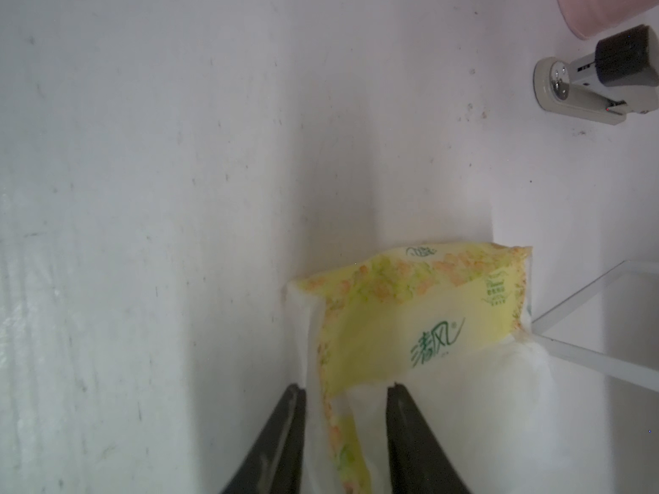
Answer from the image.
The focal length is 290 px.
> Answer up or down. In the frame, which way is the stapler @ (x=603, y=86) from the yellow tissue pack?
up
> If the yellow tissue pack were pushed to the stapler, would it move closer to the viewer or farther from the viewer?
farther
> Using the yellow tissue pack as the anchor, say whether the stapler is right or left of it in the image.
right
